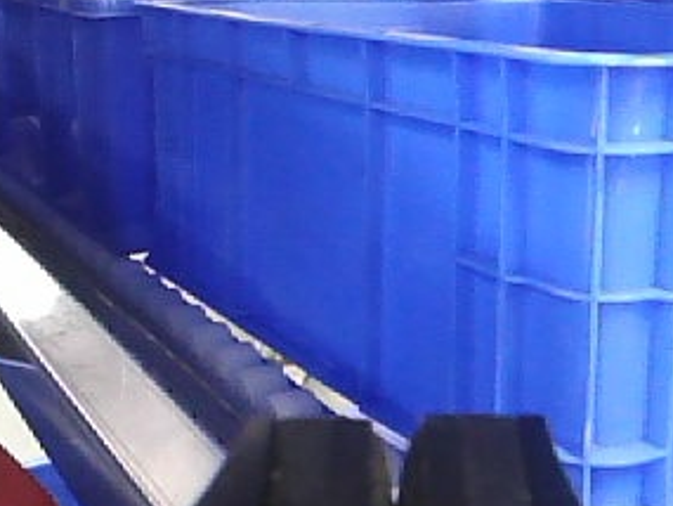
Q1. Who is nearer to the camera, pixel (x=270, y=459) or pixel (x=643, y=268)?
A1. pixel (x=270, y=459)

Q2. Say the depth of pixel (x=208, y=121). In cm, please. Number only.
A2. 61.3

Q3. How far back is pixel (x=171, y=315) relative to pixel (x=393, y=213), as seen by the camera (cm)? Number only.
A3. 17.8

Q4. Tell me how far into the scene pixel (x=539, y=362) sits, measured from the camera. In cm, please. Number only.
A4. 40.2

Q5. So how far away from us is pixel (x=433, y=27) in this picture (cm)? Number only.
A5. 77.7

Q6. How far does pixel (x=393, y=213) sit from pixel (x=171, y=315) (cm)? Number only.
A6. 21.6

